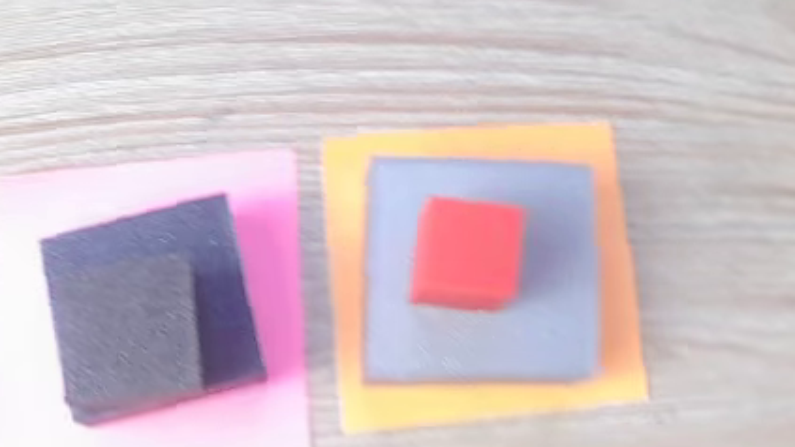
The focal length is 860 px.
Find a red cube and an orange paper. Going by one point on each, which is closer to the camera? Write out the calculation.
Red cube: at (467, 252), depth ≈ 27.6 cm
Orange paper: at (621, 384), depth ≈ 31.1 cm
Comparison: 27.6 < 31.1
Closer to the camera: red cube
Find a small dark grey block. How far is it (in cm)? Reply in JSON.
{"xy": [130, 337], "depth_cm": 26.7}
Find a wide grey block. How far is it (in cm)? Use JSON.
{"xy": [570, 327], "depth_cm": 29.6}
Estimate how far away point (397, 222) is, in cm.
30.1
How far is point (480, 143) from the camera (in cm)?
32.2
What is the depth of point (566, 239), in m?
0.300
